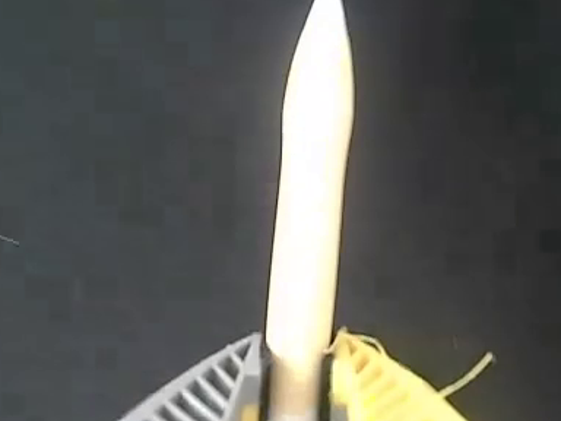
**Would the point at x=526, y=79 be more than 31 cm from the camera in this shot? (Y/N)**
N

**Relative to the camera, is the point at x=186, y=277 nearer than the cream pencil at x=307, y=202? (Y/N)**
N

**How far away does the point at x=250, y=367 sit from the point where this was shot? Roughly is fine.**
Estimated at 11 cm.

**Say the depth of the point at x=525, y=386. Roughly is fine.**
23 cm or so.

**What's the as-the-crow-flies distance from the point at x=186, y=277 to the cream pencil at x=307, y=202? Roughly is fine.**
Around 14 cm.

**Give the depth of the point at x=411, y=138 relative to the camera. Roughly is fine.**
Close to 24 cm.

**depth of the point at x=44, y=86
Roughly is fine.**
Approximately 26 cm.

